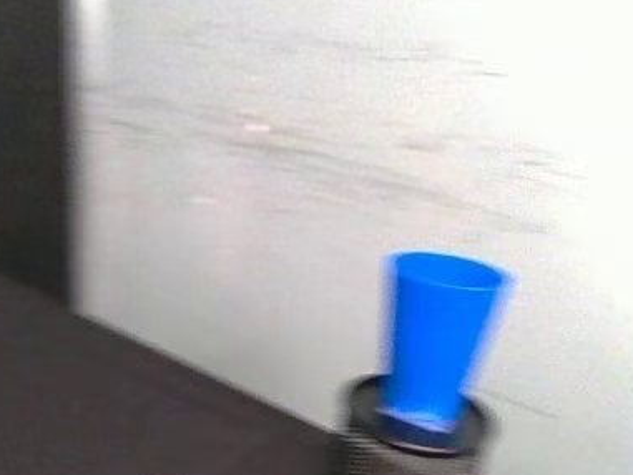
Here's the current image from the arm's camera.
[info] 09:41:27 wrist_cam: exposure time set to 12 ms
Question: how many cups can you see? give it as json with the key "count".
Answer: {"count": 1}

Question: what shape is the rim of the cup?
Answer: round, looks like an oval from here

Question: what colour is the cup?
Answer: the cup is bright blue.

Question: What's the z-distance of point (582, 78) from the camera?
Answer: approx. 61.9 cm

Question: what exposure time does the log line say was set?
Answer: the log says the exposure time was set to 12 ms.

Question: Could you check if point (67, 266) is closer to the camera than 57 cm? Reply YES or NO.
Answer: NO

